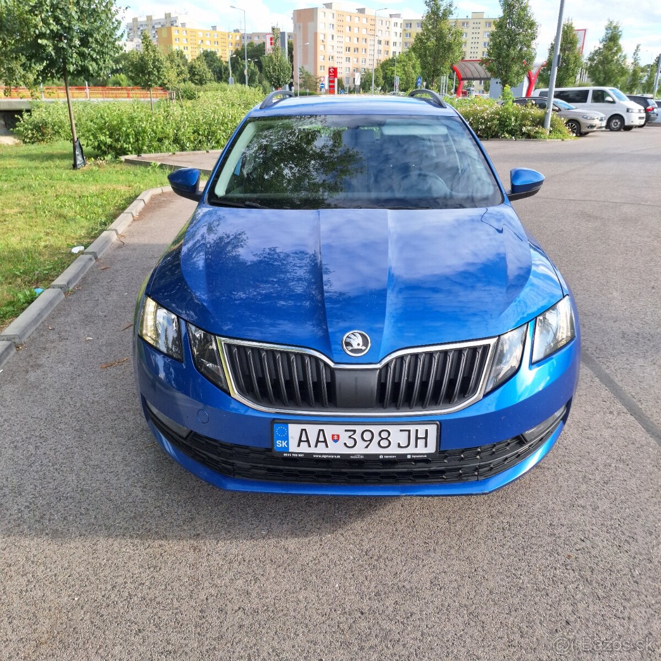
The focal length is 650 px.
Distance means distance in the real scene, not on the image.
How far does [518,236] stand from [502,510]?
1230 mm

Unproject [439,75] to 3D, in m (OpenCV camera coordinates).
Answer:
(7.37, -17.26, 43.72)

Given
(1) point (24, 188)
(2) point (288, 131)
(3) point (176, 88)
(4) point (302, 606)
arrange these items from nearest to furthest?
1. (4) point (302, 606)
2. (2) point (288, 131)
3. (1) point (24, 188)
4. (3) point (176, 88)

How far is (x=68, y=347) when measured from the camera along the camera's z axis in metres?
4.41

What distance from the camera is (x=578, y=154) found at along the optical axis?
16875 millimetres

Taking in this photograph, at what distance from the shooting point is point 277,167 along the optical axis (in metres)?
3.63

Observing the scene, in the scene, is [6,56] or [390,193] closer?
[390,193]

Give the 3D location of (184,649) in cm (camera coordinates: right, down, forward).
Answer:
(-45, 98, 199)

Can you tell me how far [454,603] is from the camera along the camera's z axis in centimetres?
216

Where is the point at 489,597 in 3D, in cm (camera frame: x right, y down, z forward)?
(54, 90, 219)

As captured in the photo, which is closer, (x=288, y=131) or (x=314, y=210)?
(x=314, y=210)

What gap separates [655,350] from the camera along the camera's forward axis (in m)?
4.25

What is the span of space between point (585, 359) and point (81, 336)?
344 centimetres

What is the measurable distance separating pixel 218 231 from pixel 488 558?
182cm

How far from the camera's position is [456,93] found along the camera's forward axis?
218ft

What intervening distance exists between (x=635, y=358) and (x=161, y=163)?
1134 cm

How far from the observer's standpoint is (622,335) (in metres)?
4.51

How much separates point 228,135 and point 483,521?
1524 centimetres

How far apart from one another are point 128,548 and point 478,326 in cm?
155

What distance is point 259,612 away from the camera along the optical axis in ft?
7.00

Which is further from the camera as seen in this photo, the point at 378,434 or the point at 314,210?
the point at 314,210

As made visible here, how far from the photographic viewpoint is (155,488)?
2.81 m

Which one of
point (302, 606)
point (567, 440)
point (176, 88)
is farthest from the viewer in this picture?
point (176, 88)
